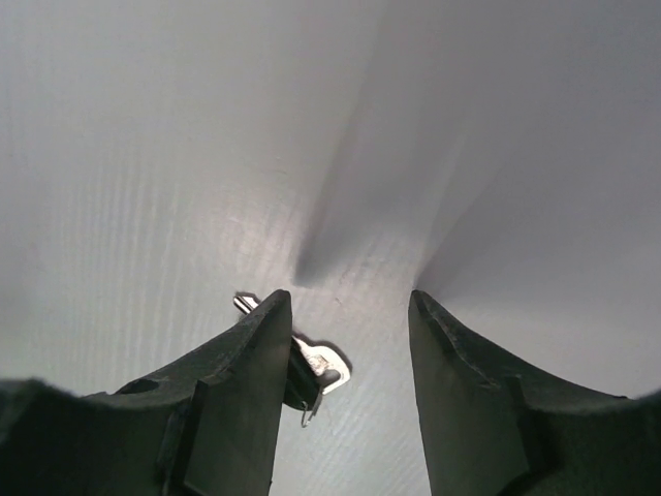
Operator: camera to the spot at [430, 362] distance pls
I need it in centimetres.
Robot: 10.8
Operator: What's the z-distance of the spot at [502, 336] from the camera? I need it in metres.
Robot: 0.151
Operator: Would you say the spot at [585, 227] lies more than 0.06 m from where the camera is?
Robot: yes
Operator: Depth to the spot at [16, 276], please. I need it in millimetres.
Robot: 188
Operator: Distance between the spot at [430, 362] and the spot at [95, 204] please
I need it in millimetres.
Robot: 127
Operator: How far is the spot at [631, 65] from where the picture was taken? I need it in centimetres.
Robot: 10.5
